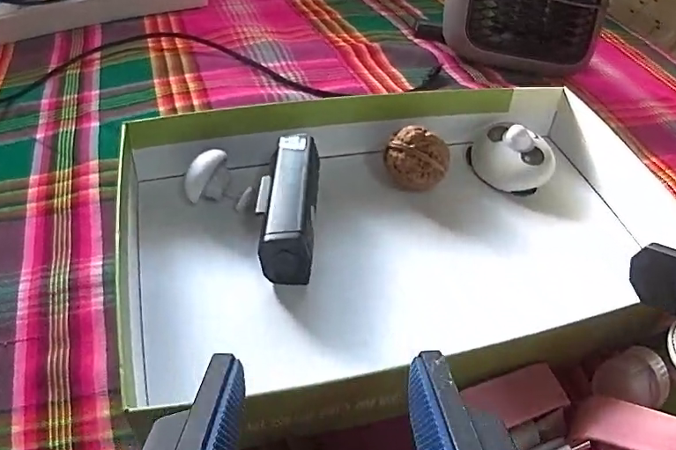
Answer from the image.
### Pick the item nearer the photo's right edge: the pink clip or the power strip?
the pink clip

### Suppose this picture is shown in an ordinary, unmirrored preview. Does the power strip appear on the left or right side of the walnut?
left

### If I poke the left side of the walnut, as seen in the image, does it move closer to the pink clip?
yes

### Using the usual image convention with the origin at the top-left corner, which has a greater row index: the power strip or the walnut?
the walnut

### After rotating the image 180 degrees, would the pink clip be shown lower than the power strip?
no

